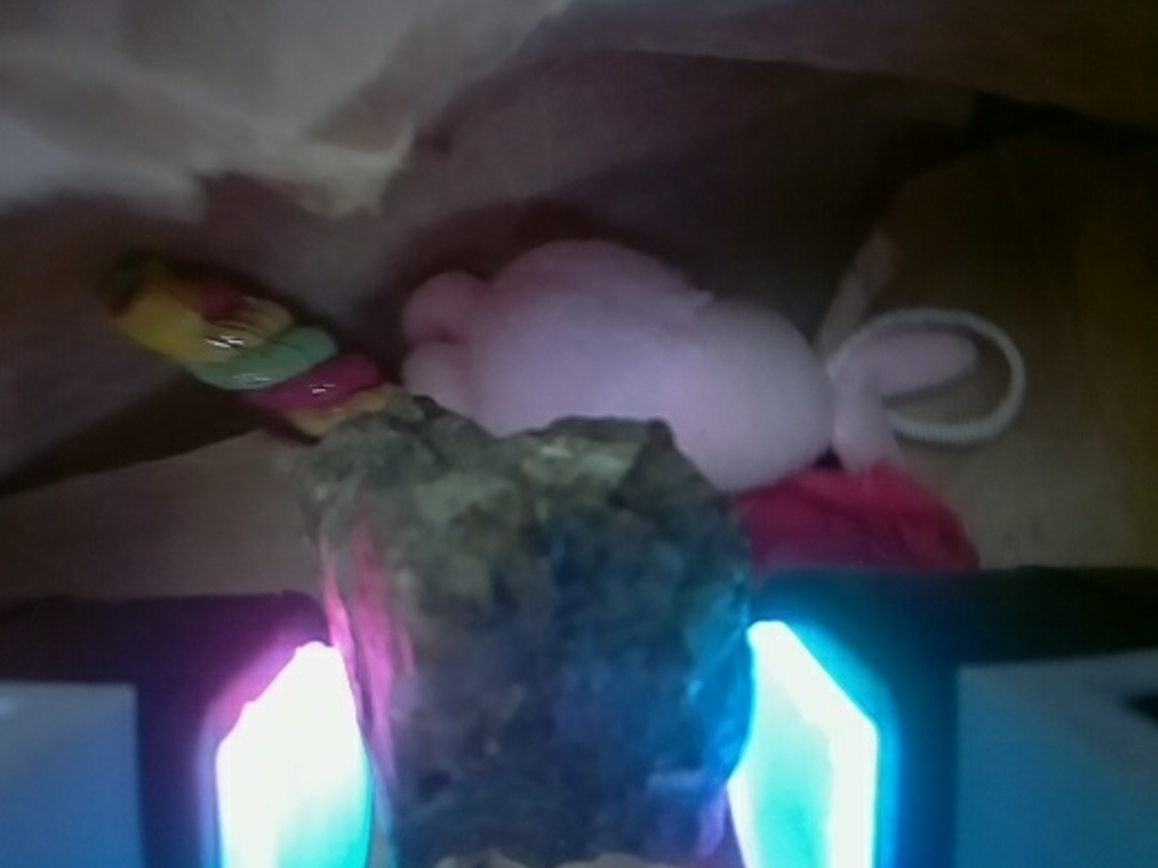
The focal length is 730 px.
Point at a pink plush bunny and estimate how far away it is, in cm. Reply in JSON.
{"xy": [587, 330], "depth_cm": 12.7}
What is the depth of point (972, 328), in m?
0.141
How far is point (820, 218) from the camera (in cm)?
14.5
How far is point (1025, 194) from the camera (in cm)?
14.0
